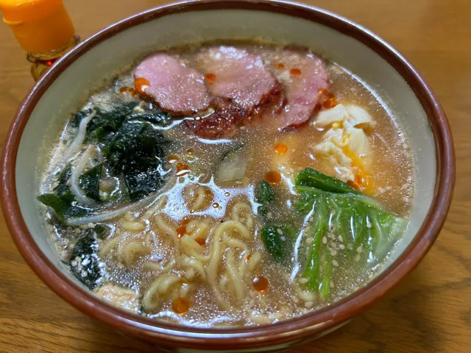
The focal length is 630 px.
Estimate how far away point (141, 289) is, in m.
0.240
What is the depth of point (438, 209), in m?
0.226
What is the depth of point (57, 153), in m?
0.276
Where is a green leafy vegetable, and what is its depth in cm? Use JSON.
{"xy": [342, 221], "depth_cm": 25.1}
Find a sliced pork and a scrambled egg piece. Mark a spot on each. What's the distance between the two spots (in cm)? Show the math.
Sliced pork: pixel (238, 76), depth ≈ 30.0 cm
Scrambled egg piece: pixel (346, 143), depth ≈ 27.1 cm
Difference in the image plane ≈ 5.7 cm
Depth difference = 30.0 - 27.1 = 2.9 cm
Straight-line distance = √(difference in the image plane² + depth difference²) = √(5.7² + 2.9²) = 6.4 cm
